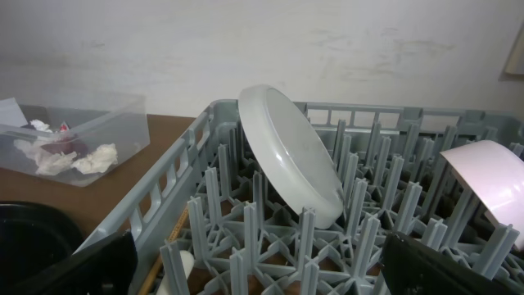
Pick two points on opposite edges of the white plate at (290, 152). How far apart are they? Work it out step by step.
True size ≈ 16.1 cm
Edges: (251, 87), (332, 223)
Apparent size = √((332 - 251)² + (223 - 87)²) = 158 px
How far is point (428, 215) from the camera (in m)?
0.336
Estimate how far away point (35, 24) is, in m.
0.636
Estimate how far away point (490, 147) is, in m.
0.269
